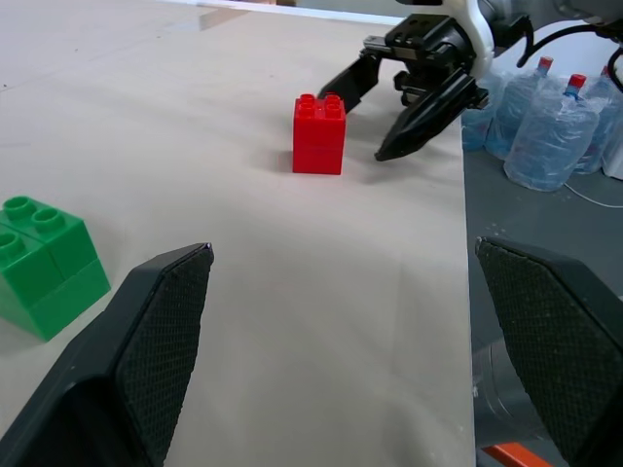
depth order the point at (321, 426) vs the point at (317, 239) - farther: the point at (317, 239)
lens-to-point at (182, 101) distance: 330 millimeters
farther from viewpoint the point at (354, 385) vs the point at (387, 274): the point at (387, 274)
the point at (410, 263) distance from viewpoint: 190 millimeters
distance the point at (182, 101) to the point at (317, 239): 211 millimeters
